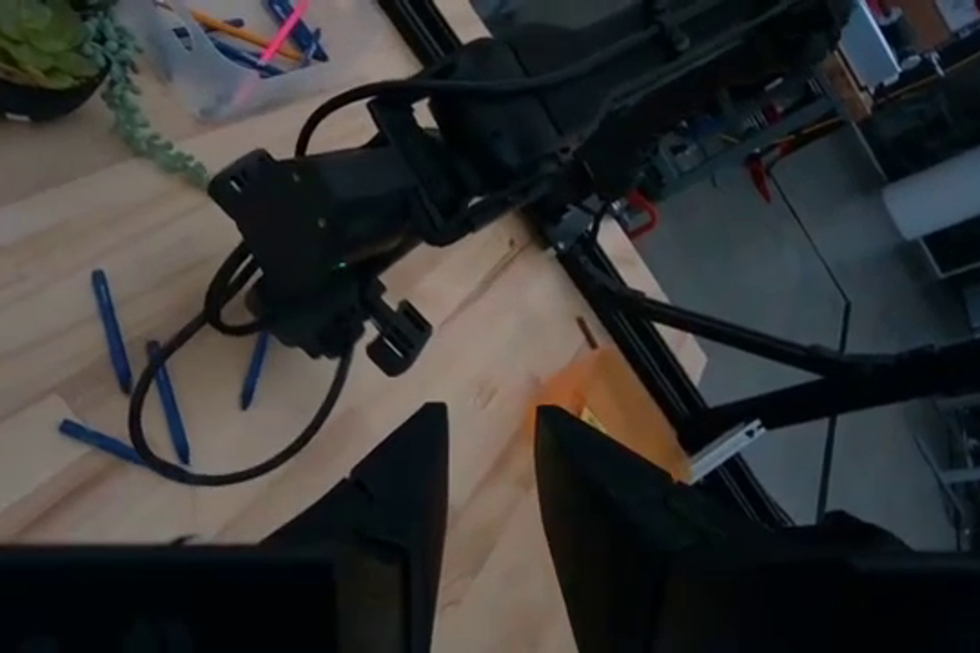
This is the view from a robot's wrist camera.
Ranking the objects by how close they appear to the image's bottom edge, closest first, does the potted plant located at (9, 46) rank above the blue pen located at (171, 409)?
no
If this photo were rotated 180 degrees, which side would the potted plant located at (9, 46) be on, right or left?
right
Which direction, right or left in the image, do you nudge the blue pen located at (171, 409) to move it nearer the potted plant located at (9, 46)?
left
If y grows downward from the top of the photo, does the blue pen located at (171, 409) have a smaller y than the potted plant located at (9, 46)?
no
